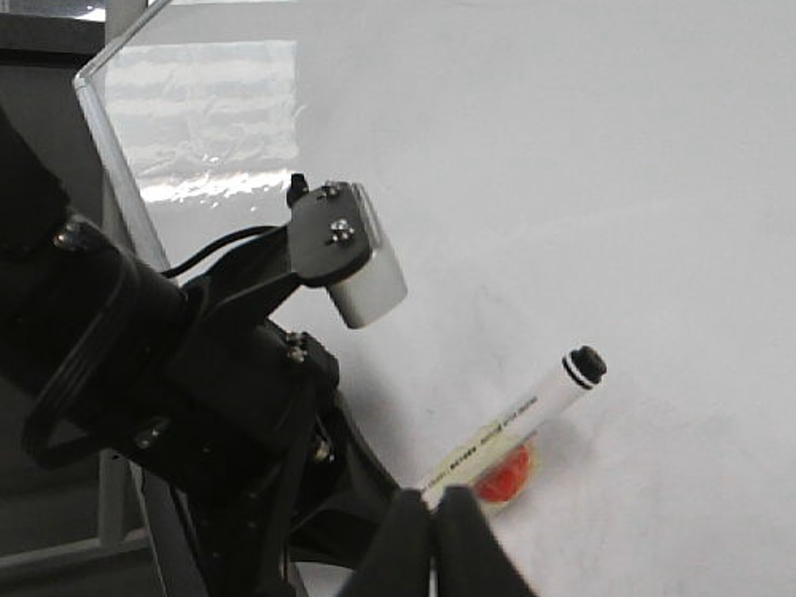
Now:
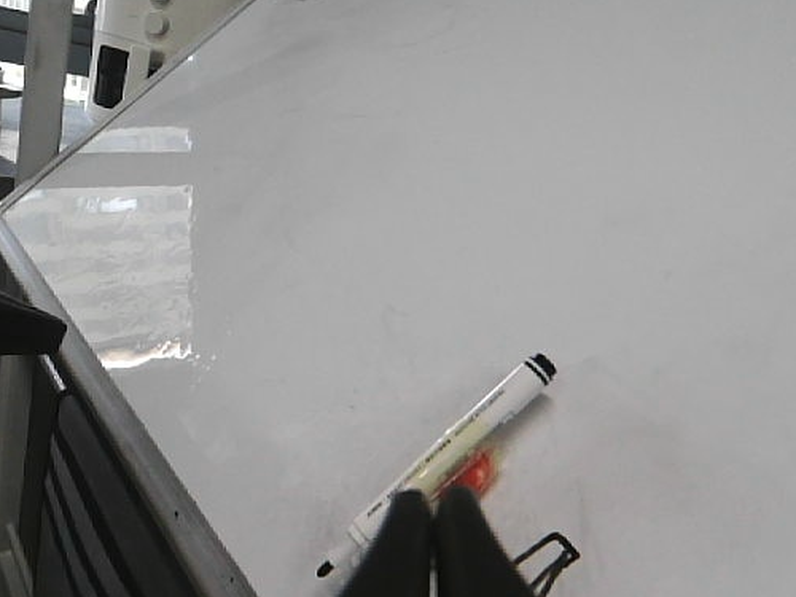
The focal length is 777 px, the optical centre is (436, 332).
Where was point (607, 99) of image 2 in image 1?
[791, 26]
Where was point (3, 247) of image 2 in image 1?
[90, 115]
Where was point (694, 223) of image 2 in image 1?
out of view
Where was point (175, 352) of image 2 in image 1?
hidden
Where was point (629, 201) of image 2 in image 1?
out of view
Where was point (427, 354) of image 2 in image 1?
[520, 360]
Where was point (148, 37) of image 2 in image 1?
out of view
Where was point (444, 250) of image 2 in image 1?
[554, 220]
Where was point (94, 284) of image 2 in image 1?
[177, 185]
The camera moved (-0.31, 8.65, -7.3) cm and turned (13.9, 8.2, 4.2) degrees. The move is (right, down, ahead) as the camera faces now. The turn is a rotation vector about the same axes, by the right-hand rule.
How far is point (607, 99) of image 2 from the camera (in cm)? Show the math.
Match in image 1: (791, 26)
Lens distortion: small
Corrected for the turn = (791, 26) rotated by (-13.9, -8.2, -4.2) degrees = (632, 220)
Disparity in y = 220 - 99 = 121 px
Pixels from centre = 220 - 332 = -112 px
Depth = (focal length * move down - pixels from centre * move ahead) / disparity = (777 * 8.65 - (-112) * (-7.3)) / 121 = (6721.05 - 817.6) / 121 = 5903.45 / 121 = 48.8 cm
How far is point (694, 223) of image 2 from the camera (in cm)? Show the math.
Match in image 1: out of view, so can't triangulate
Estimated depth ≈ 39.6 cm
